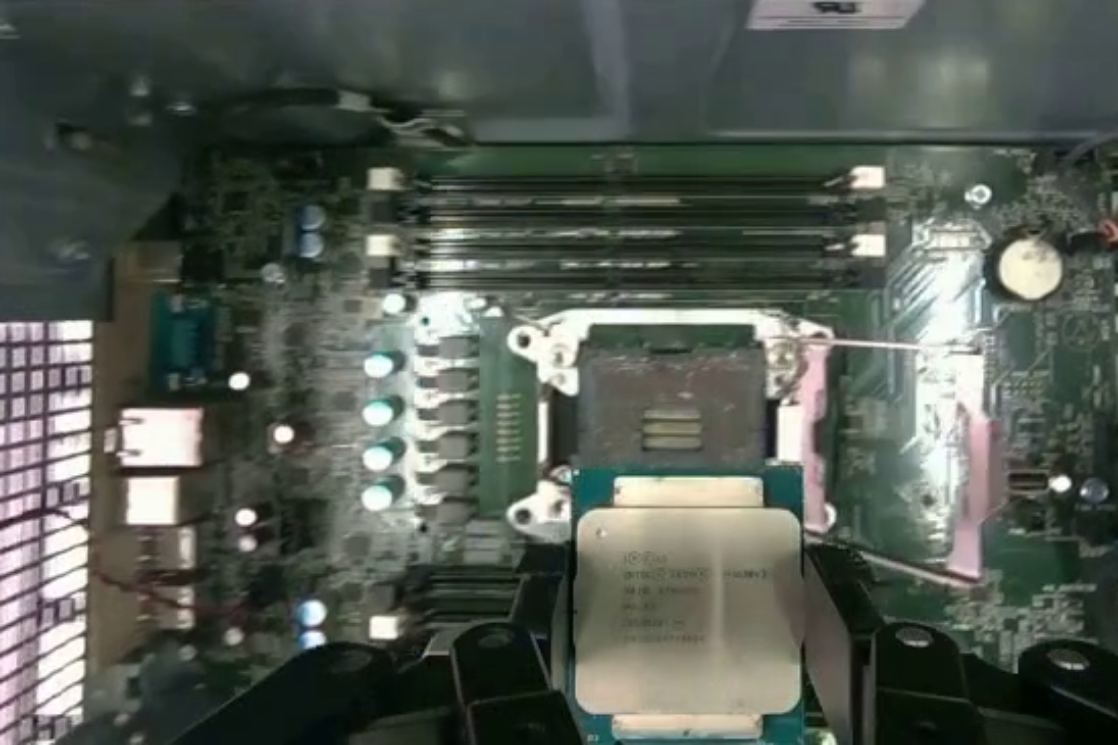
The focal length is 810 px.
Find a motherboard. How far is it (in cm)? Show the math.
Position in the image: (404, 337)
Edge pixels: (131, 416), (1112, 397)
Apparent size = sqrt((1112 - 131)**2 + (416 - 397)**2) = 981 px
Real size ~ 30.1 cm
Distance = focal length * real size / apparent size = 810 * 30.1 / 981 = 24.9 cm
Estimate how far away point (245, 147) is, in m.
0.264
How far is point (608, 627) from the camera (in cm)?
15.3
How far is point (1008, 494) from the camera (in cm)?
25.6
